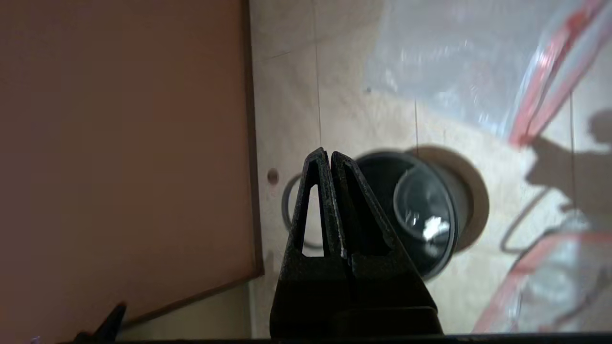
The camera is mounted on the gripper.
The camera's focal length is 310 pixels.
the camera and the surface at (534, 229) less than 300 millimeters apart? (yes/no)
no
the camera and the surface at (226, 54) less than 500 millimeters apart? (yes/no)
no
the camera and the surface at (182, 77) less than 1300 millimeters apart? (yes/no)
yes
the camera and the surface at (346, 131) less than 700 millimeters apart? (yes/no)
no
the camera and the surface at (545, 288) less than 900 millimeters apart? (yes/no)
yes
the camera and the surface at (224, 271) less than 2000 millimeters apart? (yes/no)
yes
